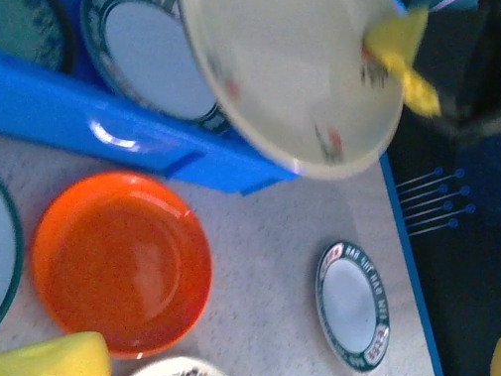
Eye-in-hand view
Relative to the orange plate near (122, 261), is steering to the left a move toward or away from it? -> toward
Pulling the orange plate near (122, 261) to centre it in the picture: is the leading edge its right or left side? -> right
